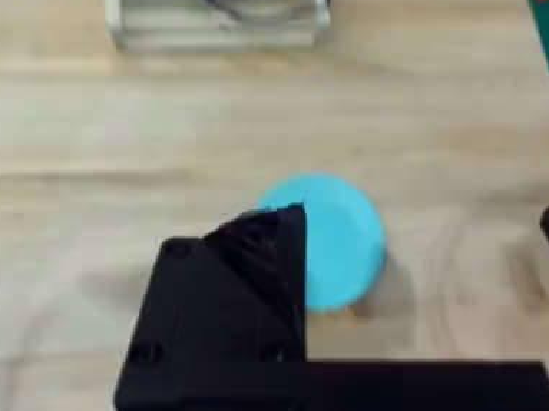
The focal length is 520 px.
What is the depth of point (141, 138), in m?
0.438
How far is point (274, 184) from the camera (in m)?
0.448
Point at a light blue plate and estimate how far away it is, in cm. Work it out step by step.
Pixel: (344, 247)
Opposite edges: (300, 174), (359, 297)
Apparent size = √((359 - 300)² + (297 - 174)²) = 136 px
True size ≈ 11.3 cm
Distance = focal length × true size / apparent size = 520 × 11.3 / 136 = 43.2 cm
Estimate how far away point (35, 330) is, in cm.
38.3
